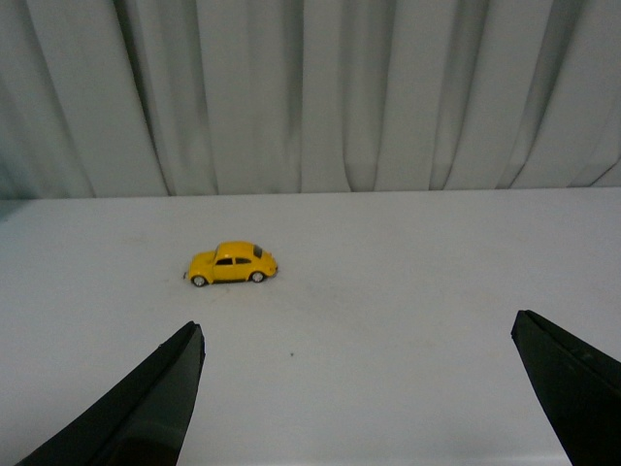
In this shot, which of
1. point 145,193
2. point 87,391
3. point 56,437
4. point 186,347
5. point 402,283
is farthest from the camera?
point 145,193

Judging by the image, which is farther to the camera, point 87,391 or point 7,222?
point 7,222

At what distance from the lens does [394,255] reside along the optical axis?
0.556m

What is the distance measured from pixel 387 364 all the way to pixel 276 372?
11.1 centimetres

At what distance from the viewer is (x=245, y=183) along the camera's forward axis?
64.2 centimetres

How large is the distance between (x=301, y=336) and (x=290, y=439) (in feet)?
0.381

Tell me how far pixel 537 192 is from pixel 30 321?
32.62 inches

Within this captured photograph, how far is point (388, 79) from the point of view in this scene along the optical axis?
0.555 meters

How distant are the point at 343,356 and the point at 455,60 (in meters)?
0.451

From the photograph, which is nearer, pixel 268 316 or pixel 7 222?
pixel 268 316

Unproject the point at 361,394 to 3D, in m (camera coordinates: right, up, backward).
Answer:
(0.047, -0.145, -0.355)

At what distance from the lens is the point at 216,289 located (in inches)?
19.10

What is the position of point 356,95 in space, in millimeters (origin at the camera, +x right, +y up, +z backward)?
(68, 213, -577)

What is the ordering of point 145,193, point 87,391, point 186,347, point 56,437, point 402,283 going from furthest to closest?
1. point 145,193
2. point 402,283
3. point 87,391
4. point 186,347
5. point 56,437

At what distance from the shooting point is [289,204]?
0.683m

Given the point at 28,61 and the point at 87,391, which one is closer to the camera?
the point at 87,391

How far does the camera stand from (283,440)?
0.318 metres

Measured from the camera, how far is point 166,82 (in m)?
0.553

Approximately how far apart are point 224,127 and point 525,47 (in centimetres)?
44.6

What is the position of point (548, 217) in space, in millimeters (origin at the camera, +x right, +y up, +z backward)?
(406, 34, -655)

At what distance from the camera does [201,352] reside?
97 millimetres

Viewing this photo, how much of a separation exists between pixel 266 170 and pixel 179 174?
144mm

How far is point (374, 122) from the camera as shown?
60.2cm
